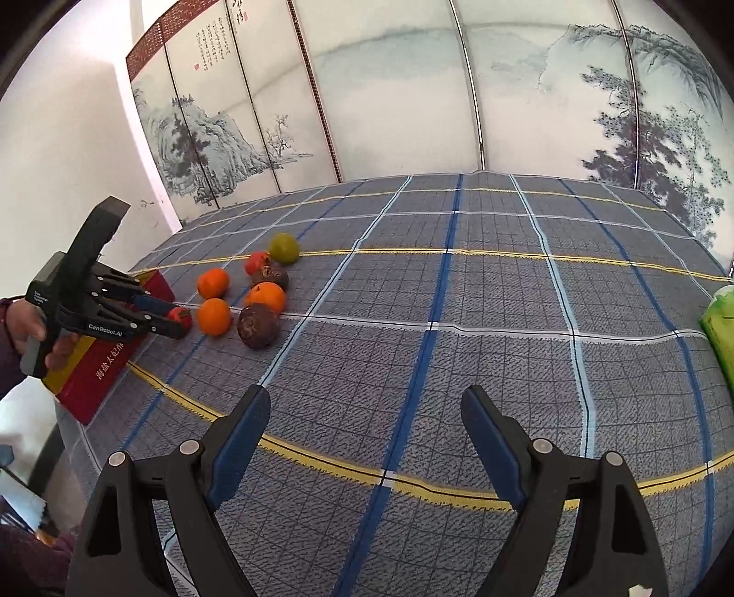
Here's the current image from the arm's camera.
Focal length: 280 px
1. Need depth of the surface at 488,497 from the camera.
101 millimeters or so.
2. How much is the distance from the surface at 449,452 to the surface at 424,232?
~253 millimeters
3. Could you estimate how far the surface at 424,232 is from the camera?
The surface at 424,232 sits about 316 millimeters away.
4. Depth order question: does the surface at 243,361 come after the surface at 449,162 going away from the camera? Yes or no?
no
5. Which is further into the scene, the surface at 454,128 or the surface at 363,313?
The surface at 454,128, it's more distant.
6. From this vantage point, how far off is the surface at 449,452?
I'd say 124 millimeters.
